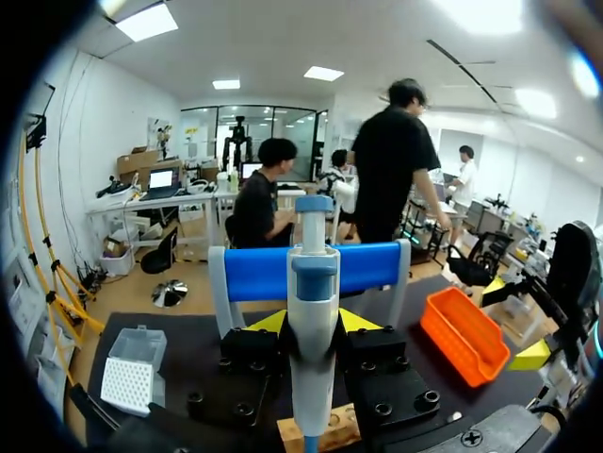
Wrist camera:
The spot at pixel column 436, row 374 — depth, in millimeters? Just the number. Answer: 313
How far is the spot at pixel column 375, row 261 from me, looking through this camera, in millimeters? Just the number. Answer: 289
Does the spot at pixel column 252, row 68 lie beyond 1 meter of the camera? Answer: yes
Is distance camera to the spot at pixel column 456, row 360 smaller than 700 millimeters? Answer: yes
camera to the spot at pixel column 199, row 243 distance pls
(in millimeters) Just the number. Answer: 2201
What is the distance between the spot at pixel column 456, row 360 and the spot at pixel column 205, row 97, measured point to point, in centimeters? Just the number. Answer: 631
